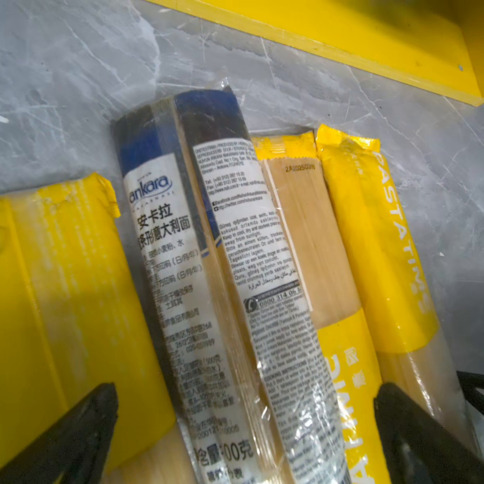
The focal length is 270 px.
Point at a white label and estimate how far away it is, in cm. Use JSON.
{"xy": [293, 365], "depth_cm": 13.9}
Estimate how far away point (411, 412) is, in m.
0.078
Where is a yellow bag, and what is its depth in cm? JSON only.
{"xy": [29, 321], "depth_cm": 11.3}
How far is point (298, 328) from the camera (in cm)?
14.4
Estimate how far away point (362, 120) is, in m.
0.270
